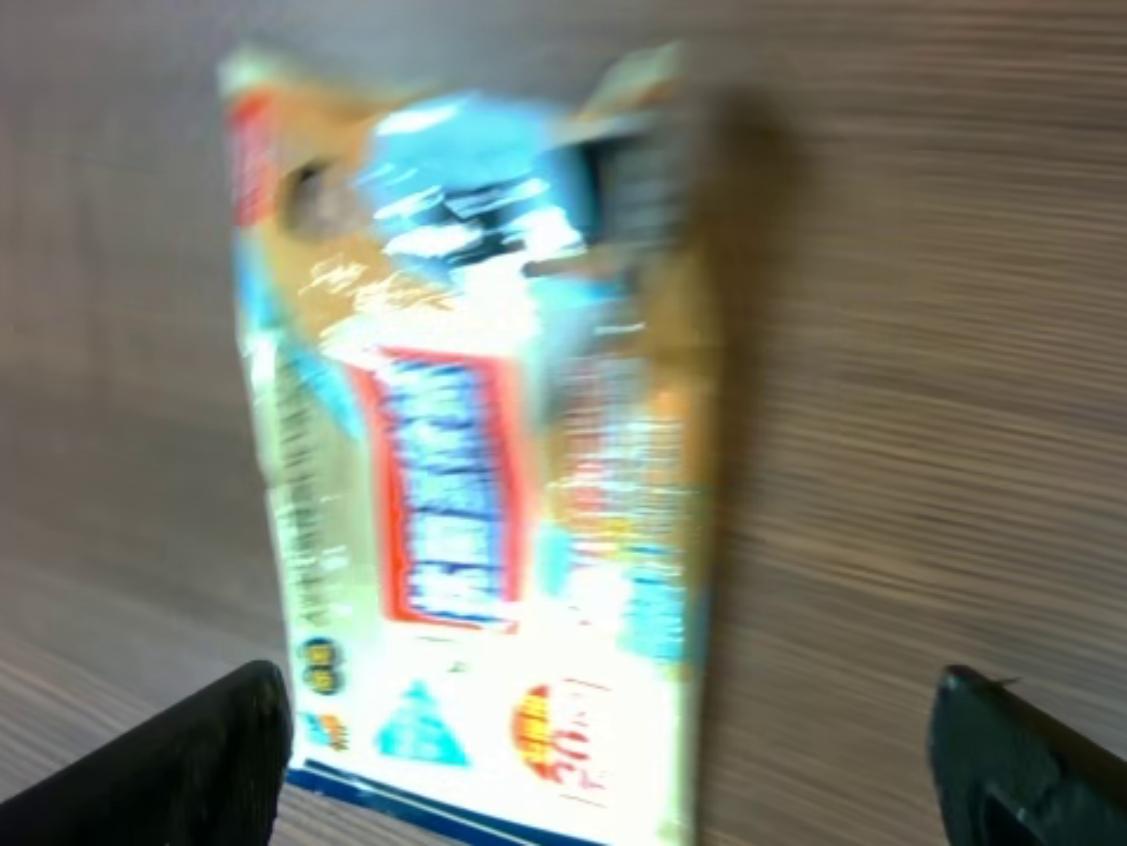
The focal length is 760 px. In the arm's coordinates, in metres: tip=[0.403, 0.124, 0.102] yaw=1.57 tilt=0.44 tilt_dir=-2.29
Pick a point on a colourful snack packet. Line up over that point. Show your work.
Colourful snack packet: pixel (477, 339)
Spot straight below the gripper: (752, 496)
Error right in the picture ≈ -0.058 m
Error up in the picture ≈ 0.041 m
Picture right, in the arm's axes = (cos(yaw), sin(yaw)) = (cos(1.57), sin(1.57)) = (0.001, 1.000)
Picture up, in the arm's axes = (-sin(yaw), cos(yaw)) = (-1.000, 0.001)
Move = error right * picture right + error up * picture up = -0.058 * (0.001, 1.000) + 0.041 * (-1.000, 0.001) = (-0.041, -0.058) m
Goal = tip + move = (0.403, 0.124) + (-0.041, -0.058) = (0.362, 0.066) m
Distance to move = sqrt((-0.041)^2 + (-0.058)^2) = 0.071 m
Lined up before moving (within 0.02 m)? 0.071 >= 0.02, so no
